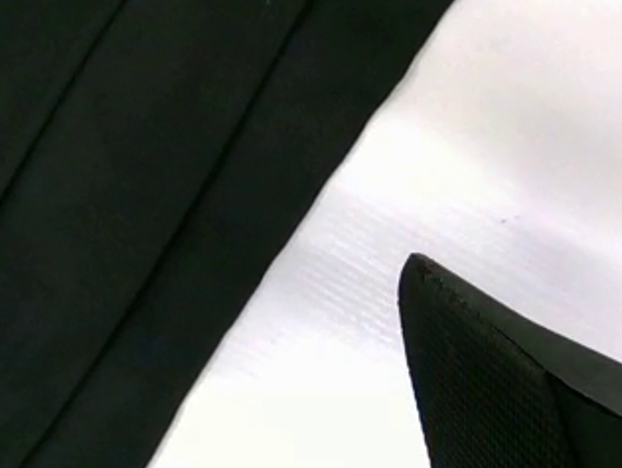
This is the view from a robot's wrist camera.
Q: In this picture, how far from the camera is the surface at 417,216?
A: ~26.1 cm.
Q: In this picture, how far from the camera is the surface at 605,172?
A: ~26.2 cm.
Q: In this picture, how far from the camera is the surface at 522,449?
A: ~9.5 cm.
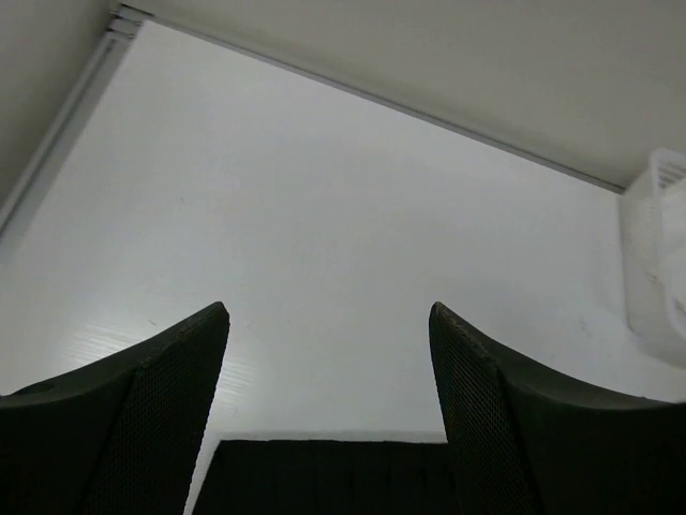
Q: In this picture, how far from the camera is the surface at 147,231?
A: ~54.5 cm.
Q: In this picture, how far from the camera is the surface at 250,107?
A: ~65.3 cm.
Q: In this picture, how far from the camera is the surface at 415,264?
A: ~63.4 cm.
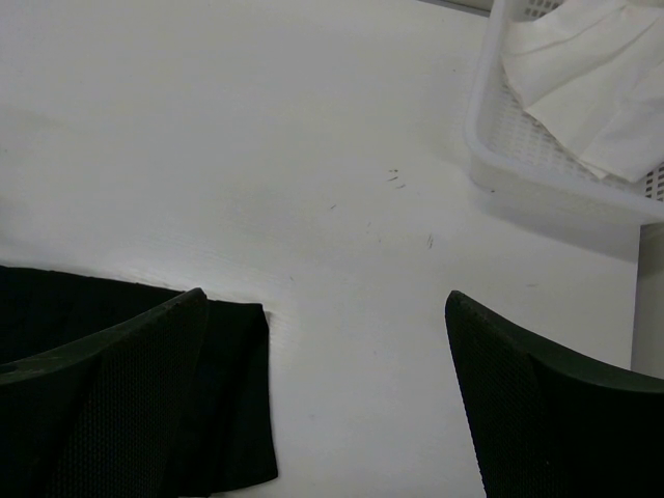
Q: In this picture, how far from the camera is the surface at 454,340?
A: ~13.5 cm.
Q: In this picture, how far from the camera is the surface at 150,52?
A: ~54.9 cm.
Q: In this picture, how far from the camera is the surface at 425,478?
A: ~38.4 cm.
